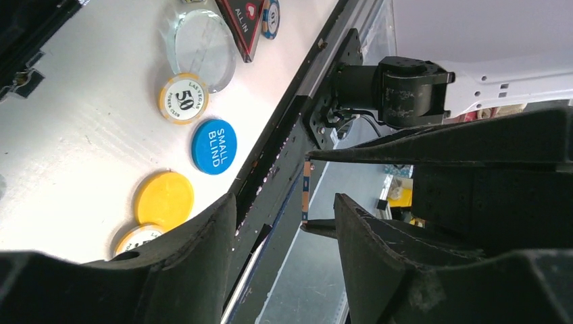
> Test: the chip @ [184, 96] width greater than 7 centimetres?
No
